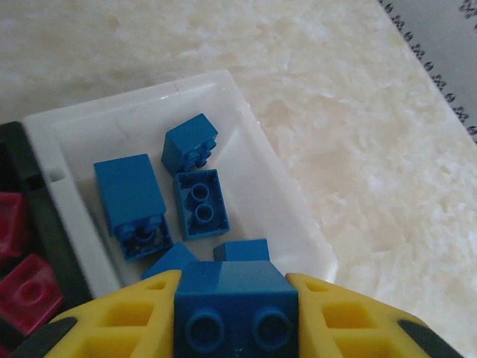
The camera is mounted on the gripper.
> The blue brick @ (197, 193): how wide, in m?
0.033
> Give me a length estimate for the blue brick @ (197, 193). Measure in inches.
1.9
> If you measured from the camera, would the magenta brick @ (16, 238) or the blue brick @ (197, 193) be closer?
magenta brick
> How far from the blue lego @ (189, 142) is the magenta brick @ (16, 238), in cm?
11.1
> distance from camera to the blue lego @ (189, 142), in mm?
197
